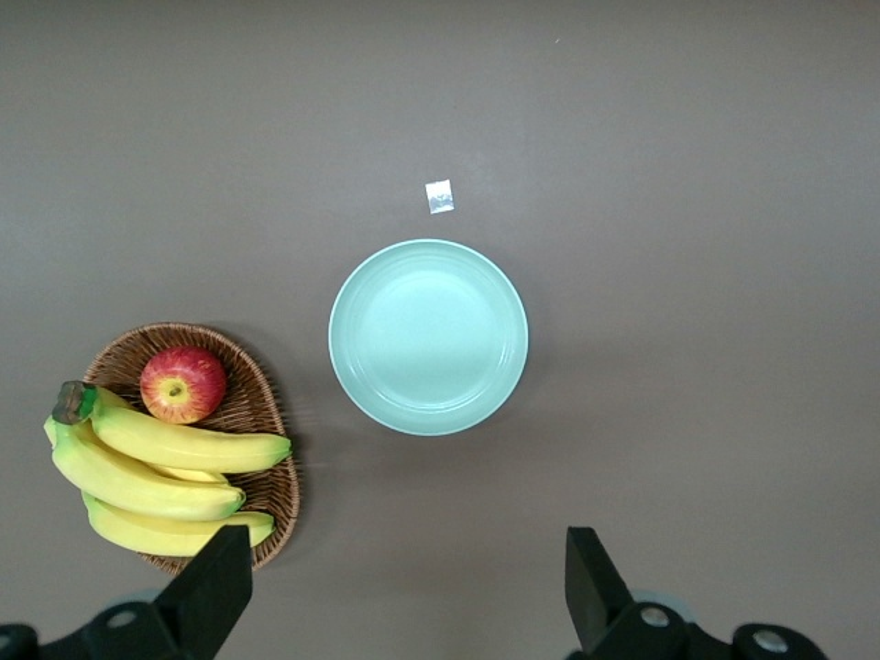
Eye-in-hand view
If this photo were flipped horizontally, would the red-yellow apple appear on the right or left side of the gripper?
right
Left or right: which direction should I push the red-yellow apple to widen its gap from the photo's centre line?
left
